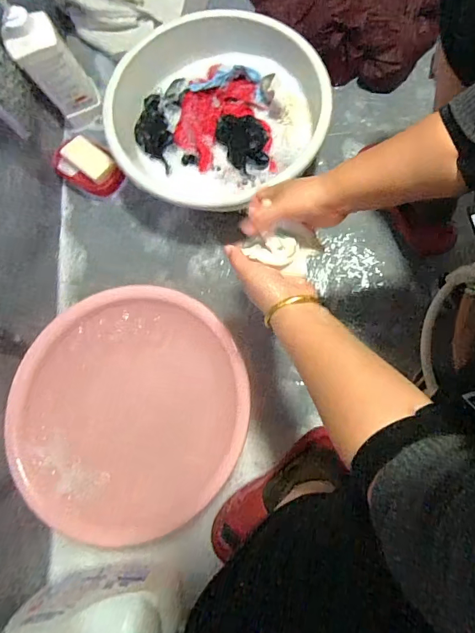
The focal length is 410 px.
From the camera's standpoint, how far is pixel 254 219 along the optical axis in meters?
0.481

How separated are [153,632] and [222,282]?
50.0 cm

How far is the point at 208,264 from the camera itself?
791mm

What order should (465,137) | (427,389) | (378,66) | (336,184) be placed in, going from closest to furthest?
(465,137)
(336,184)
(427,389)
(378,66)

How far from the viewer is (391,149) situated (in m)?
0.374

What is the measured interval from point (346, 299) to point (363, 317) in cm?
4.5

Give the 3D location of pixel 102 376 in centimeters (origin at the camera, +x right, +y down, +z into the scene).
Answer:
(-19.7, 8.0, 70.7)

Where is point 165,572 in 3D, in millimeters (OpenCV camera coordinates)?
(-93, 375, 721)

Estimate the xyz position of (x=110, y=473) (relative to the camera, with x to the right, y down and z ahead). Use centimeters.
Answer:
(-16.8, 21.1, 66.7)

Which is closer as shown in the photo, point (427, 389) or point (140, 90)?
point (427, 389)

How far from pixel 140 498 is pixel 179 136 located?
60.7 centimetres

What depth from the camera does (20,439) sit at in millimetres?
685

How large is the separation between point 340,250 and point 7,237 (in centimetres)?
55.8

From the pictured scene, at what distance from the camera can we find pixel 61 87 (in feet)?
2.525

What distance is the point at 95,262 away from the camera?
843 mm

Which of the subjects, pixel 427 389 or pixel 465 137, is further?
pixel 427 389

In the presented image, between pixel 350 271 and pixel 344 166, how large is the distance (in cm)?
36.5

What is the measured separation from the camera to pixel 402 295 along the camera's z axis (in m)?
0.721

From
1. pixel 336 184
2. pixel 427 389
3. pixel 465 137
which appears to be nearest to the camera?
pixel 465 137

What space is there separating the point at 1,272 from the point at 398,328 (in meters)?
0.647

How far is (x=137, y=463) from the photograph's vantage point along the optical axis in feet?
2.195

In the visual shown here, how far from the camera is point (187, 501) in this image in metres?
0.631

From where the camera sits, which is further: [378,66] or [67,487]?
[378,66]
